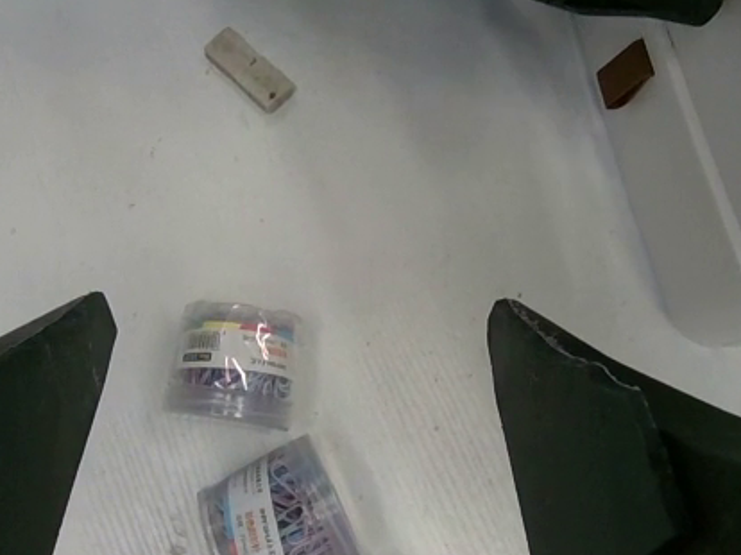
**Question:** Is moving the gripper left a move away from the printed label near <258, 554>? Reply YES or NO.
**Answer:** NO

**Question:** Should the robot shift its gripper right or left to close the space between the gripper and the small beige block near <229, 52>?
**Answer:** left

